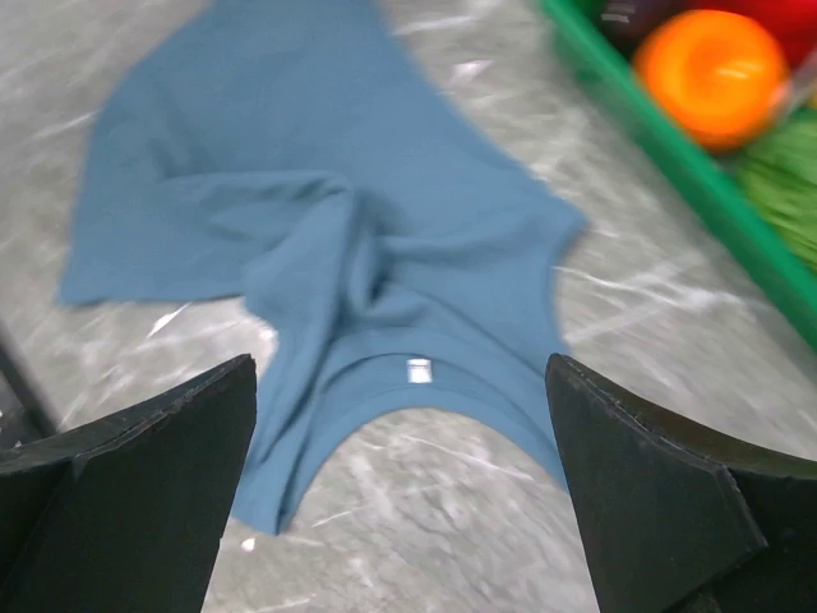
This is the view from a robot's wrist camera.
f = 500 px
Query: How wide is the orange at (x=715, y=70) where the fingers would close on it?
Options: 8.8cm | 4.6cm
Result: 8.8cm
Query: How far off is the orange at (x=715, y=70) from whoever took this picture?
Options: 17.8cm | 50.5cm | 30.0cm
Result: 30.0cm
